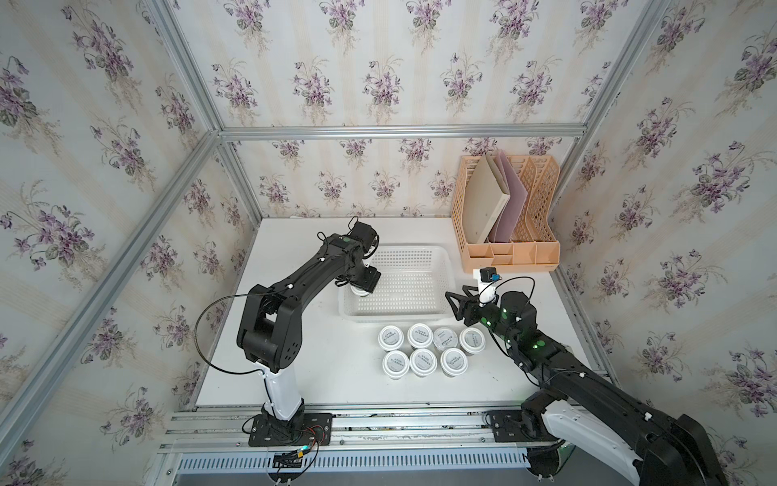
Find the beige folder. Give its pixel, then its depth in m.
(484, 190), 1.013 m
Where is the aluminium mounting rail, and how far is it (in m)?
(553, 432), 0.622 m
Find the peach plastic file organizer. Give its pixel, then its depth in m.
(501, 205), 0.901 m
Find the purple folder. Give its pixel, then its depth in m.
(502, 232), 1.065 m
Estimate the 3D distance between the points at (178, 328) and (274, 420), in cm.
40.0
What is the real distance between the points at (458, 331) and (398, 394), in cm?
24.3
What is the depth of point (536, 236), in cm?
116.9
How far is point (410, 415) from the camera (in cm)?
77.8
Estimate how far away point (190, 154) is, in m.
0.85
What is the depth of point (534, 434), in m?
0.67
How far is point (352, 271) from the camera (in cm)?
74.2
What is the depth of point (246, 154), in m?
1.06
